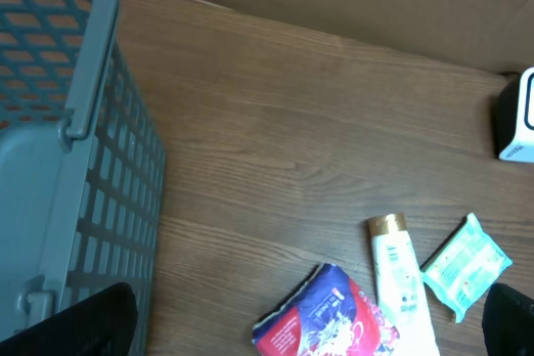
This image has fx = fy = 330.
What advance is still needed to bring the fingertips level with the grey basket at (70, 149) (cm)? 11.8cm.
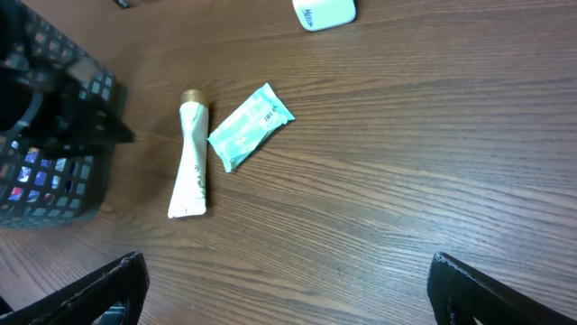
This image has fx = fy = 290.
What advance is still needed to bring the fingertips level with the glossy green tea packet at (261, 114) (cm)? 35.9cm.
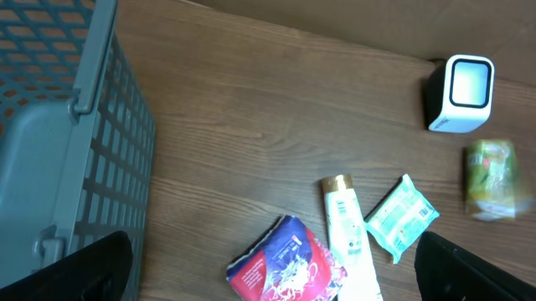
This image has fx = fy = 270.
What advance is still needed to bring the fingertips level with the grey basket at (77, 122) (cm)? 11.8cm.
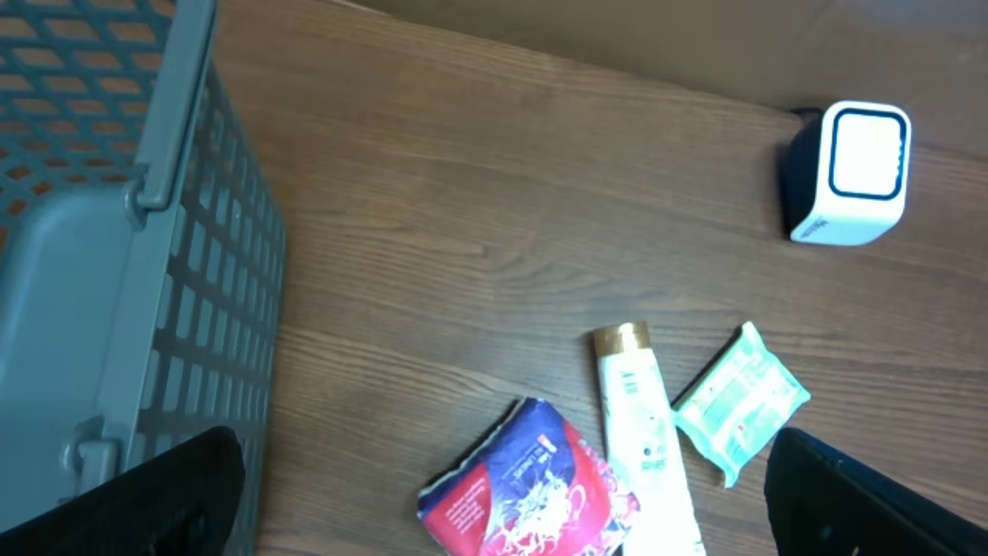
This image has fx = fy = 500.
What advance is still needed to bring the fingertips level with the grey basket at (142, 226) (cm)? 12.4cm.
